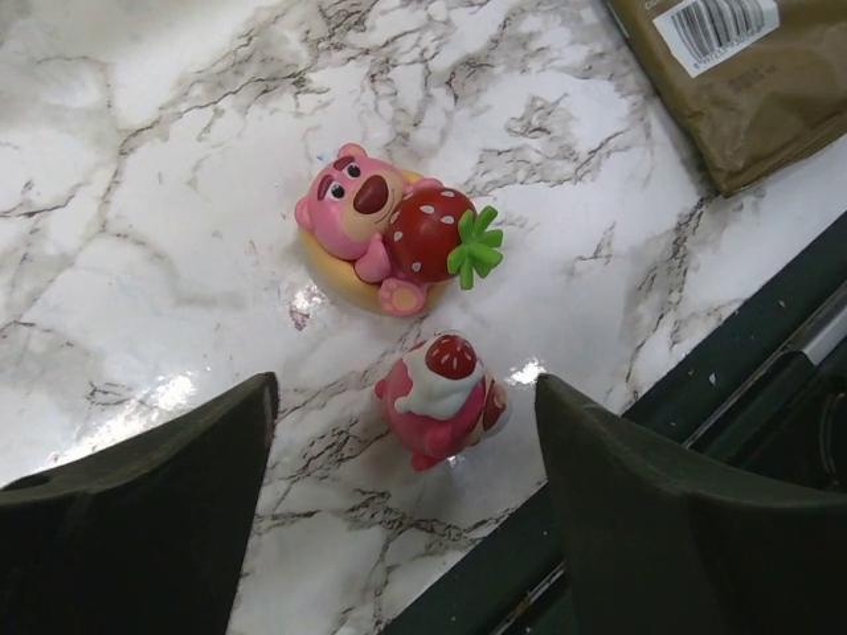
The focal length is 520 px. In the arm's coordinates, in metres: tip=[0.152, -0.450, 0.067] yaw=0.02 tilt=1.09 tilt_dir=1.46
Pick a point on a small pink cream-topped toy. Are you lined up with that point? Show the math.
Small pink cream-topped toy: at (441, 397)
Going straight down, the gripper lands at: (404, 389)
Gap right in the picture ≈ 0.007 m
Gap up in the picture ≈ -0.003 m
Picture right, in the arm's axes = (cos(yaw), sin(yaw)) = (cos(0.02), sin(0.02)) = (1.000, 0.020)
Picture up, in the arm's axes = (-sin(yaw), cos(yaw)) = (-0.020, 1.000)
Move = gap right × picture right + gap up × picture up = 0.007 × (1.000, 0.020) + (-0.003) × (-0.020, 1.000) = (0.007, -0.003) m
New position = tip + move = (0.152, -0.450) + (0.007, -0.003) = (0.159, -0.453) m
Length of the move = √(0.007² + (-0.003)²) = 0.008 m
Lined up (within 0.02 m)? 0.008 < 0.02, so yes
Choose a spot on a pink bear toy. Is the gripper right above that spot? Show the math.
Pink bear toy: at (384, 225)
Going straight down, the gripper lands at: (404, 389)
Gap right in the picture ≈ -0.006 m
Gap up in the picture ≈ 0.053 m
Picture right, in the arm's axes = (cos(yaw), sin(yaw)) = (cos(0.02), sin(0.02)) = (1.000, 0.020)
Picture up, in the arm's axes = (-sin(yaw), cos(yaw)) = (-0.020, 1.000)
Move = gap right × picture right + gap up × picture up = -0.006 × (1.000, 0.020) + 0.053 × (-0.020, 1.000) = (-0.007, 0.053) m
New position = tip + move = (0.152, -0.450) + (-0.007, 0.053) = (0.145, -0.397) m
Length of the move = √((-0.007)² + 0.053²) = 0.053 m
Lined up (within 0.02 m)? 0.053 ≥ 0.02, so no
